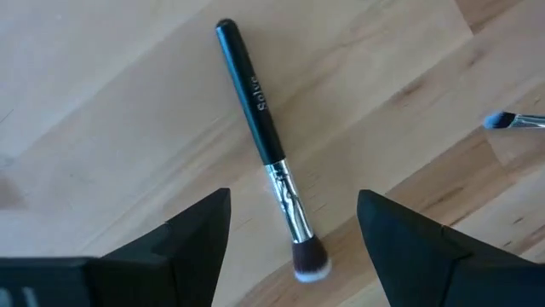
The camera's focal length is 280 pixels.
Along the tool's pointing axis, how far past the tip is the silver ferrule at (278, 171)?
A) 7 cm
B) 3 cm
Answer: B
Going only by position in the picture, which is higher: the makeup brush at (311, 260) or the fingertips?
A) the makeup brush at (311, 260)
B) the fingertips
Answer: B
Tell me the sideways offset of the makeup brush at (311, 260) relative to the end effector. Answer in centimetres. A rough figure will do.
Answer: 1 cm to the right.
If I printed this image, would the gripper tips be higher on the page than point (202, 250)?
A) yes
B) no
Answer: A
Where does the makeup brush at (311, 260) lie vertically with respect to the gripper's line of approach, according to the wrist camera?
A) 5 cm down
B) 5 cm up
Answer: A
